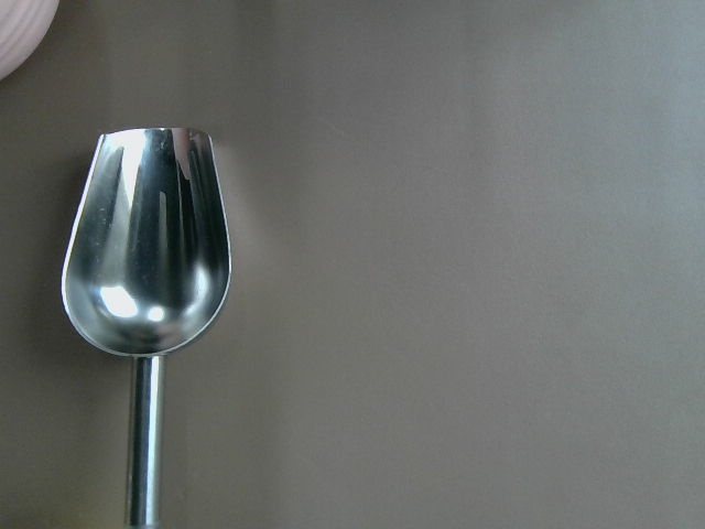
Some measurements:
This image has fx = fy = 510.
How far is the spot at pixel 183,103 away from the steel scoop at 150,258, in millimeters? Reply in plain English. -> The estimated distance from the steel scoop at 150,258 to the spot at pixel 183,103 is 105 millimetres.
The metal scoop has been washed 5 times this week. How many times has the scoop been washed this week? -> 5 times
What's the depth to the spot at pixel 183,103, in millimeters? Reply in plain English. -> The z-distance from the camera to the spot at pixel 183,103 is 334 millimetres.
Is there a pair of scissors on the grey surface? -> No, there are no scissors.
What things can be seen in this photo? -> A shiny metal scoop and part of a pale, ridged object lie on a plain grey surface.
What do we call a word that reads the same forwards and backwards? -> A word that reads the same in both directions is called a palindrome.
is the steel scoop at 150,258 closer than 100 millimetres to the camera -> no
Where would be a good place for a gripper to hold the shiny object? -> By its straight, thin handle.
